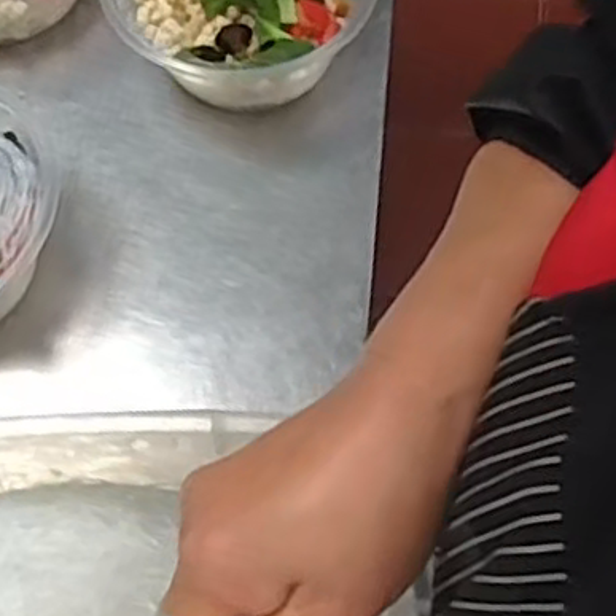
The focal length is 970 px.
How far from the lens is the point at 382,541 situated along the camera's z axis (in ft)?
0.87

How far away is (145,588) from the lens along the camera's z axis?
0.40m

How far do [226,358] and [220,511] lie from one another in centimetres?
28.1

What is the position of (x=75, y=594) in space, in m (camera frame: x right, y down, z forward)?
(-0.092, 0.113, 0.398)

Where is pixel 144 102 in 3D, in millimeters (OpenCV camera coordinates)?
(-106, -133, 632)

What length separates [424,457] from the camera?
0.892ft

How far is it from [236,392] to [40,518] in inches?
5.67

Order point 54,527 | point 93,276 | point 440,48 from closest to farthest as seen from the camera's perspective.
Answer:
point 54,527 → point 93,276 → point 440,48

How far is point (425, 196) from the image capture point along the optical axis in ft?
4.74

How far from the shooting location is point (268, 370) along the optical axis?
1.816ft

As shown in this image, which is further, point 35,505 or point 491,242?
point 35,505

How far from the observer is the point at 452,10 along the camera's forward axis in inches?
63.29

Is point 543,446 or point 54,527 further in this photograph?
point 54,527

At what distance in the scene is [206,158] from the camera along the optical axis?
0.61 meters

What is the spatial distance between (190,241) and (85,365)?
0.10m

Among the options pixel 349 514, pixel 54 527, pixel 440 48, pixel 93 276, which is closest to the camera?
pixel 349 514

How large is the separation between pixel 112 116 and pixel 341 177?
15.4 cm

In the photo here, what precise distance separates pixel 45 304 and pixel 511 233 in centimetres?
35.3

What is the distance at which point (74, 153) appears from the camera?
2.019 feet

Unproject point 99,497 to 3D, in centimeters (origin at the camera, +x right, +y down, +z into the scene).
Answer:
(-9.3, 8.5, 44.9)

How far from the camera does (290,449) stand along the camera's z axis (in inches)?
11.09

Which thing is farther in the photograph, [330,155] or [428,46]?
[428,46]

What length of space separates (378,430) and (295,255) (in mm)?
314
